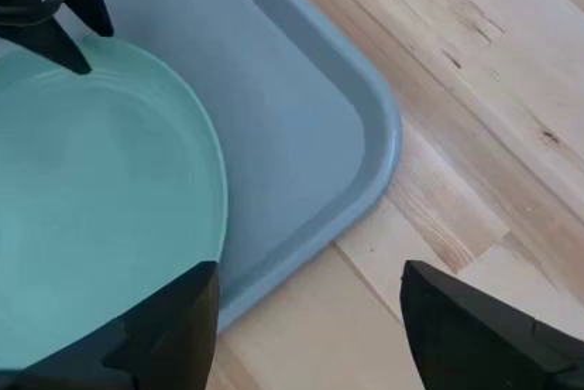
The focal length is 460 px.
Q: Is the plate at (58, 199) right of the gripper or left of it?
A: left B: right
A: A
